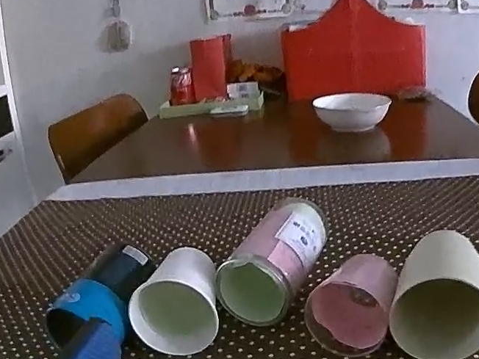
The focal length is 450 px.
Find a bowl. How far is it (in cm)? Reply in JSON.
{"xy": [347, 113], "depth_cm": 92.0}
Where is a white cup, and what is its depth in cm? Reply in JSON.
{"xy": [172, 308], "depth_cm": 36.5}
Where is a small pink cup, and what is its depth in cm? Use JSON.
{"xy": [347, 312], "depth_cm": 36.4}
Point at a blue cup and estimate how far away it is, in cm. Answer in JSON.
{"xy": [102, 292], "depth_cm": 34.3}
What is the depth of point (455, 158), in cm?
76.0
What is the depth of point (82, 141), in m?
1.012
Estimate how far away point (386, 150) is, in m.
0.815
